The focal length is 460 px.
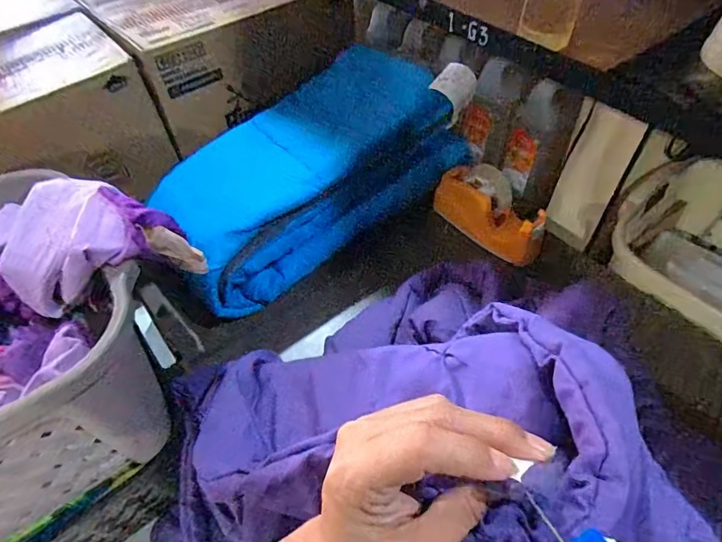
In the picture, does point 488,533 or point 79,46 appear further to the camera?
point 79,46

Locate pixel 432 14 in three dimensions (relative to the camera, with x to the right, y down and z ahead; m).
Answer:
(0.113, -0.408, 0.733)

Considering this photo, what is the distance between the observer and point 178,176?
2.428 feet

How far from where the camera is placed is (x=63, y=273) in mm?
462

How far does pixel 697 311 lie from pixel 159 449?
781mm

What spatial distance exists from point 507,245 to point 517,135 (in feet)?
1.24

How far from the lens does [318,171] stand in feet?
2.22

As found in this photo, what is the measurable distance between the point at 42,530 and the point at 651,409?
0.73 m

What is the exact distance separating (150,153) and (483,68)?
69.5cm

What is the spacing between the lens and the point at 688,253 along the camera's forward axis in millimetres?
827

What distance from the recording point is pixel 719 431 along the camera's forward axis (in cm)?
55.9

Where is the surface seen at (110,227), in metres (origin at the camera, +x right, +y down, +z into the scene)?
(-0.246, -0.042, 0.452)

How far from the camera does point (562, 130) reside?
3.042 ft

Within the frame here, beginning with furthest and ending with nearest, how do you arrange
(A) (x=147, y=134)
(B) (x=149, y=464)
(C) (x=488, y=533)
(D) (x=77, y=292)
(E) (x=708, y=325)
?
(A) (x=147, y=134) → (E) (x=708, y=325) → (B) (x=149, y=464) → (D) (x=77, y=292) → (C) (x=488, y=533)

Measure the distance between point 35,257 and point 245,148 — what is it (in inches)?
13.76

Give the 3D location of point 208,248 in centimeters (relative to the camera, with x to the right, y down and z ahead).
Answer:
(-20.8, -3.1, 62.6)

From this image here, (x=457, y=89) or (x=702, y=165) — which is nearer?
(x=457, y=89)

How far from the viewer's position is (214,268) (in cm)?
60.4

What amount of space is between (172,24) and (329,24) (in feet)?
0.86

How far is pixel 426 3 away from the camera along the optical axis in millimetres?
728

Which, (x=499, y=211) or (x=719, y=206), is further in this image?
(x=719, y=206)

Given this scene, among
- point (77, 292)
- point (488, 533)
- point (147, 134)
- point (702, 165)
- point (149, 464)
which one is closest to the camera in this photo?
point (488, 533)

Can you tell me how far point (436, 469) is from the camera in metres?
0.18
